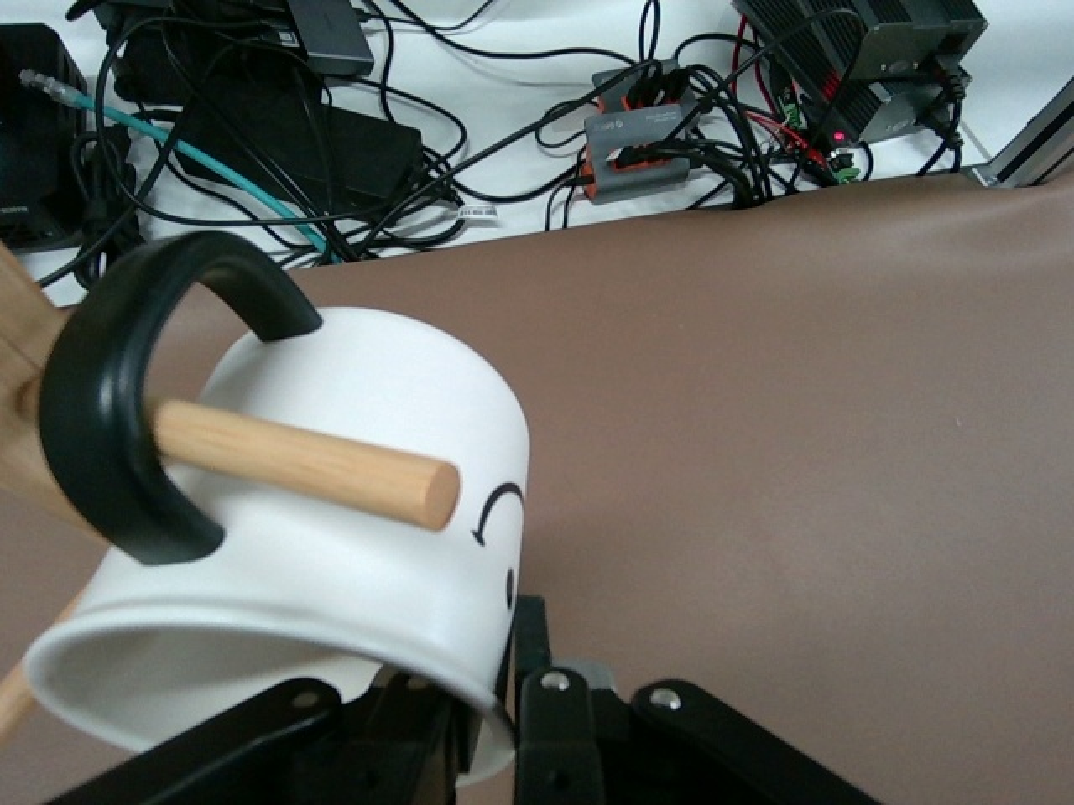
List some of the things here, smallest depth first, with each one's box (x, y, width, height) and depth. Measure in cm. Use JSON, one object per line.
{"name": "black power supply", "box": [0, 23, 86, 229], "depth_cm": 45.1}
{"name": "black power supply", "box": [178, 75, 245, 145], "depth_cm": 51.9}

